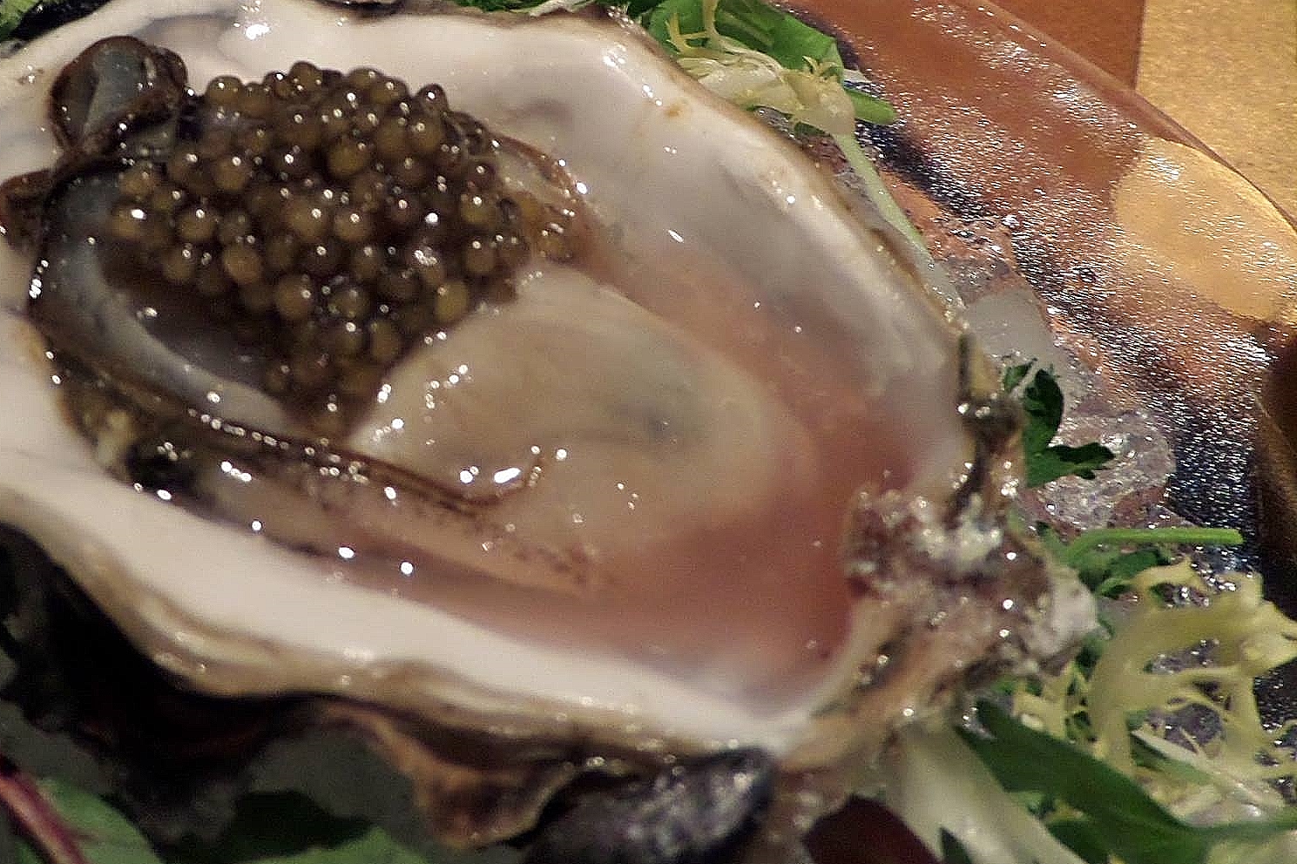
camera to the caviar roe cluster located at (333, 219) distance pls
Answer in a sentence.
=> The estimated depth of the caviar roe cluster located at (333, 219) from the camera is 13.0 cm.
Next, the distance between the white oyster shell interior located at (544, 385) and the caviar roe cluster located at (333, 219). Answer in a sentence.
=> The actual distance between the white oyster shell interior located at (544, 385) and the caviar roe cluster located at (333, 219) is close to 2.4 cm.
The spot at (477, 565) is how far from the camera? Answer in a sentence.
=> The spot at (477, 565) has a depth from the camera of 13.3 cm.
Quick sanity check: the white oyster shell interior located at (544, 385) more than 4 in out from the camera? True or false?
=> True
